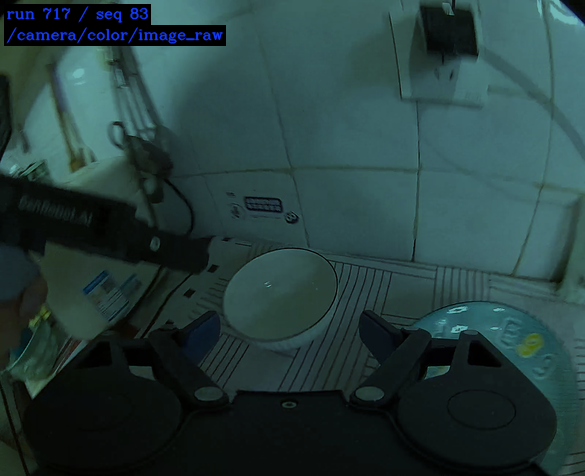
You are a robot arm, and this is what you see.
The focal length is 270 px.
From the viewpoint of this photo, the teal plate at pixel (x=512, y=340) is 18.1 centimetres away.
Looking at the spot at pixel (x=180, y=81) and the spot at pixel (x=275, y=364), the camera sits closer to the spot at pixel (x=275, y=364).
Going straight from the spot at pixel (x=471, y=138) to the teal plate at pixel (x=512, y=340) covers 20.4 centimetres.
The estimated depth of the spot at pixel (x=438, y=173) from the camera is 25.5 centimetres.
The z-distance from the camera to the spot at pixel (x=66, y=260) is 24.3 centimetres.
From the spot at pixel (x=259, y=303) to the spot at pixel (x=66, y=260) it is 24.1 centimetres.
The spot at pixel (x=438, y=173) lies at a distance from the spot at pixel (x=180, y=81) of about 34.7 centimetres.
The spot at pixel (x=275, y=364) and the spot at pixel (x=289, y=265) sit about 10.7 centimetres from each other.
